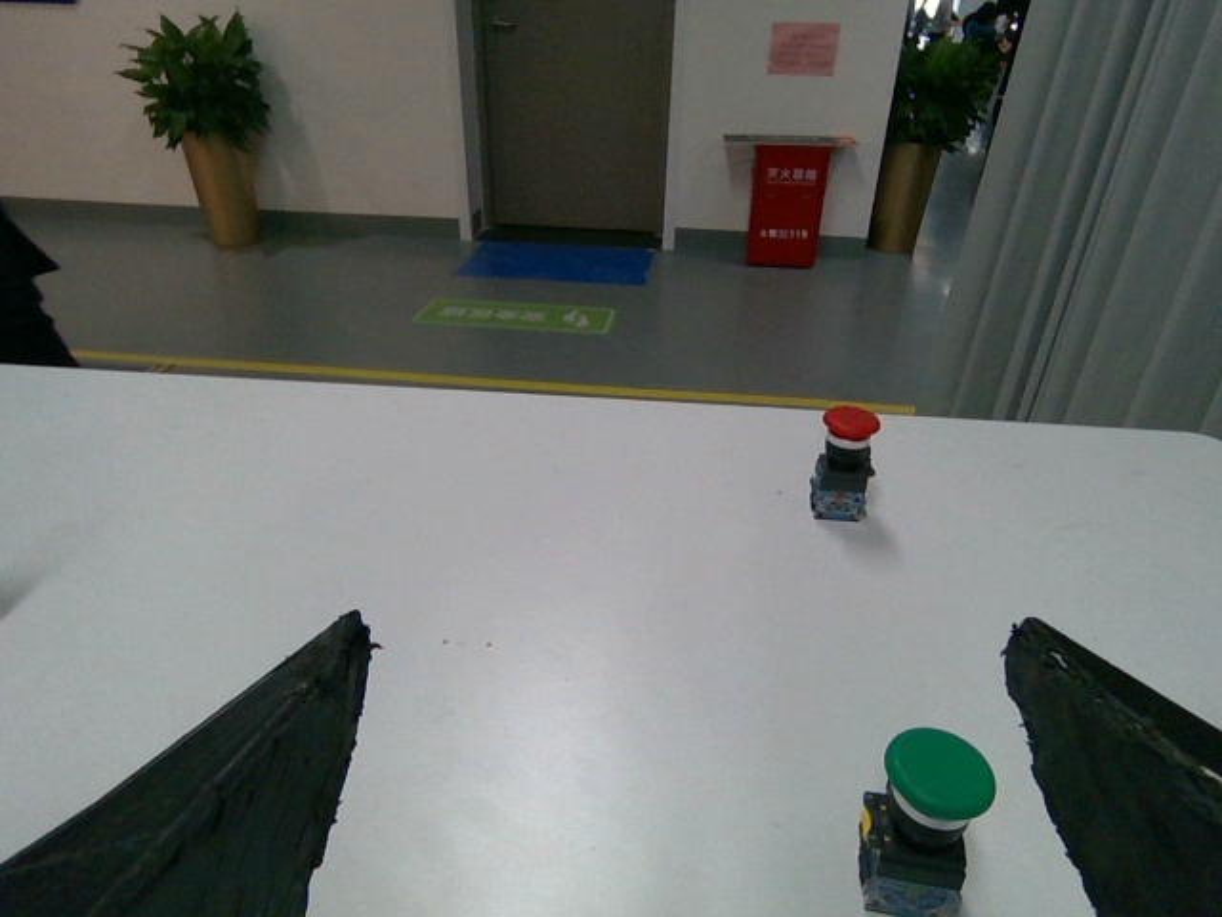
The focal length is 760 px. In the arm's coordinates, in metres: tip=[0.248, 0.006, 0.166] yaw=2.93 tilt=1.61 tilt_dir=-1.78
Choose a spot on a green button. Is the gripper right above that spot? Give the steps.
Green button: at (930, 820)
Going straight down, the gripper lands: below the picture
Gap right in the picture: about 0.098 m
Gap up in the picture: about 0.097 m
Picture right, in the arm's axes = (cos(yaw), sin(yaw)) = (cos(2.93), sin(2.93)) = (-0.978, 0.210)
Picture up, in the arm's axes = (-sin(yaw), cos(yaw)) = (-0.210, -0.978)
Move = gap right * picture right + gap up * picture up = 0.098 * (-0.978, 0.210) + 0.097 * (-0.210, -0.978) = (-0.116, -0.074) m
New position = tip + move = (0.248, 0.006) + (-0.116, -0.074) = (0.132, -0.068) m
Distance to move = sqrt((-0.116)^2 + (-0.074)^2) = 0.138 m
Lined up (within 0.02 m)? 0.138 >= 0.02, so no
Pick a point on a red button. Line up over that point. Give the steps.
Red button: at (844, 461)
Going straight down, the gripper lands: below the picture
Gap right in the picture: about 0.140 m
Gap up in the picture: about 0.375 m
Picture right, in the arm's axes = (cos(yaw), sin(yaw)) = (cos(2.93), sin(2.93)) = (-0.978, 0.210)
Picture up, in the arm's axes = (-sin(yaw), cos(yaw)) = (-0.210, -0.978)
Move = gap right * picture right + gap up * picture up = 0.140 * (-0.978, 0.210) + 0.375 * (-0.210, -0.978) = (-0.216, -0.337) m
New position = tip + move = (0.248, 0.006) + (-0.216, -0.337) = (0.032, -0.331) m
Distance to move = sqrt((-0.216)^2 + (-0.337)^2) = 0.400 m
Lined up before the move (within 0.02 m)? 0.400 >= 0.02, so no
